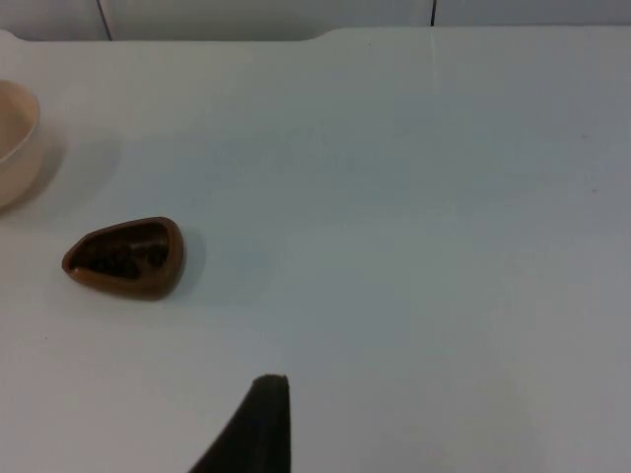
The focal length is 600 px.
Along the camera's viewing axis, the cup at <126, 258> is 482 millimetres out.
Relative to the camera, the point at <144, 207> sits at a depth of 543 millimetres.
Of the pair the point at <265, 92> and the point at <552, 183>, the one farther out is the point at <265, 92>.
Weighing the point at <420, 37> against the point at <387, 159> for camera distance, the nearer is the point at <387, 159>.
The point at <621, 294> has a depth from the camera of 462 millimetres.
